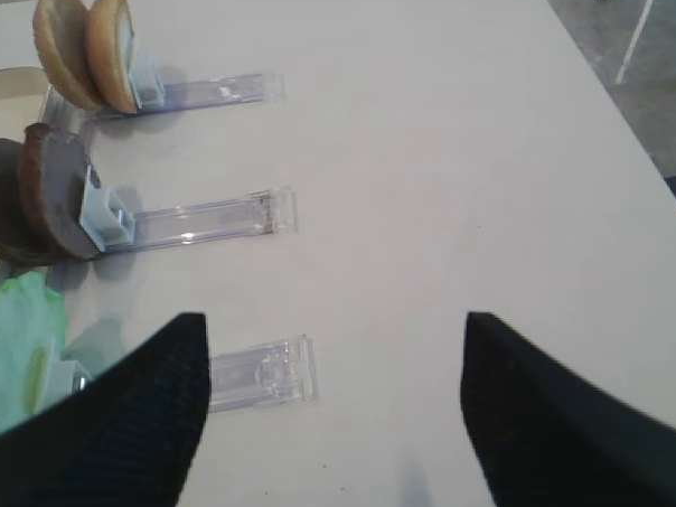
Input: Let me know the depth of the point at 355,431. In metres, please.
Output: 0.312 m
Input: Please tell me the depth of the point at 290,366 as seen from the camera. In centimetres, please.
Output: 33.6 cm
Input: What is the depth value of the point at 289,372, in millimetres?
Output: 334 mm
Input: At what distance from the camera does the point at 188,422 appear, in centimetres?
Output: 10.7 cm
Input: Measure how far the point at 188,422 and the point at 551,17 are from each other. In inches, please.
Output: 21.8 in
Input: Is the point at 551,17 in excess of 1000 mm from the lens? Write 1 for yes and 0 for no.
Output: 0
